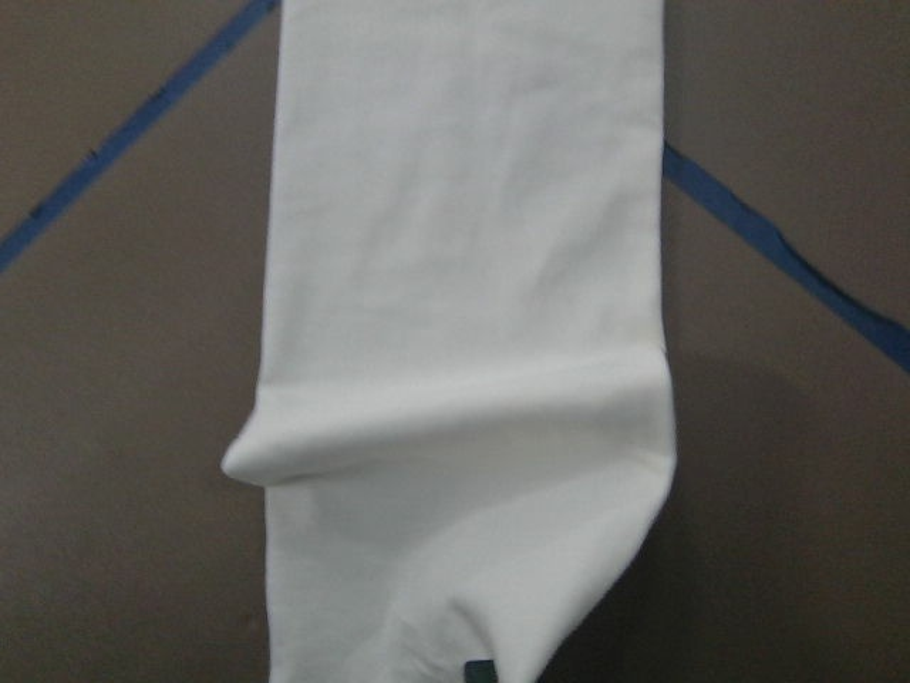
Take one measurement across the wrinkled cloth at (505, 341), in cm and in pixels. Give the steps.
Actual span ≈ 12.5 cm
Edges: (262, 341), (661, 341)
Apparent span = 661 − 262 = 399 px
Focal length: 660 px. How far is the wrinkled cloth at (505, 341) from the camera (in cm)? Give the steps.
Distance from the camera = focal length × actual span / apparent span = 660 × 12.5 / 399 = 20.7 cm
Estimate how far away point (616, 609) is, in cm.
18.4
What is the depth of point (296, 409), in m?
0.20
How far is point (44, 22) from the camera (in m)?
0.27
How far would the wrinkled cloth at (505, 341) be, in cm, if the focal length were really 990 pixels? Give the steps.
Distance from the camera = focal length × actual span / apparent span = 990 × 12.5 / 399 = 31.0 cm
